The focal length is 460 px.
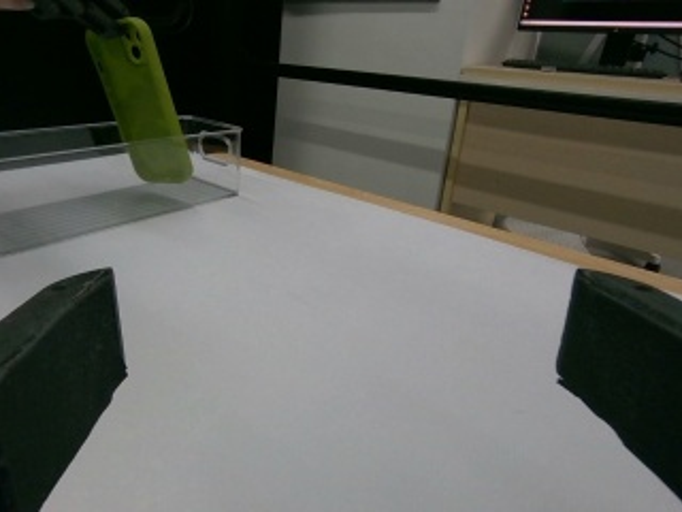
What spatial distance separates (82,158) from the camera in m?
0.356

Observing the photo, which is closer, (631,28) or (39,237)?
(39,237)

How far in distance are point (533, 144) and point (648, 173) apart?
0.953 feet

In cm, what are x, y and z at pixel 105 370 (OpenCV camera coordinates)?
(-4.4, 2.1, 8.3)

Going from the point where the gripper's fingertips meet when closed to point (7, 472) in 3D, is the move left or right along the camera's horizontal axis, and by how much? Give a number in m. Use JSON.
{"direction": "left", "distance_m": 0.041}

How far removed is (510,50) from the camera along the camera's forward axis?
1.712 meters

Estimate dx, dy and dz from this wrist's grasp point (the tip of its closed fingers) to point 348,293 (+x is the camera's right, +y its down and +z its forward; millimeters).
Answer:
(7, 18, 219)

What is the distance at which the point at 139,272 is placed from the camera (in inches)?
12.99

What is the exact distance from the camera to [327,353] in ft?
0.874

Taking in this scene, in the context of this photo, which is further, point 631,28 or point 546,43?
point 546,43

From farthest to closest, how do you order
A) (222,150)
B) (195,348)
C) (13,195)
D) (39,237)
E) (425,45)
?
(425,45), (222,150), (39,237), (13,195), (195,348)

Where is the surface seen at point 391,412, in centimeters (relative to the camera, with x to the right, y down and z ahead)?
(2.4, 7.6, 22.8)

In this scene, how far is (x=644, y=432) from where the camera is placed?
0.276ft

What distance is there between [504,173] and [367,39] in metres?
0.631

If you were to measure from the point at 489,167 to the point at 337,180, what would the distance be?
1.824ft

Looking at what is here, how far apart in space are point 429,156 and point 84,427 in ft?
5.099

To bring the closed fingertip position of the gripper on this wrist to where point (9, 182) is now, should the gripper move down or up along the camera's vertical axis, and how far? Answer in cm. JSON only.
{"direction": "up", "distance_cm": 6.3}

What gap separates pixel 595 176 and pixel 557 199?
0.115 m

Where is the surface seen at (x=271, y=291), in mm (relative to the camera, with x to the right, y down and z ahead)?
(-50, 25, 325)

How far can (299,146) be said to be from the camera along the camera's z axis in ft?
6.053

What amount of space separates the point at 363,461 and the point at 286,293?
14.6 cm

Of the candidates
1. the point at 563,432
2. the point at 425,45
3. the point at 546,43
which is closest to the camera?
the point at 563,432

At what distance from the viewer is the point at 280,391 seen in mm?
233

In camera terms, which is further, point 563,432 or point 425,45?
point 425,45

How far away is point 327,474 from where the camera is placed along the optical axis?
191mm

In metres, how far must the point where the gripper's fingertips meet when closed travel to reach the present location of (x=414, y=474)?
0.122

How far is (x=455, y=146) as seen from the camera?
1526mm
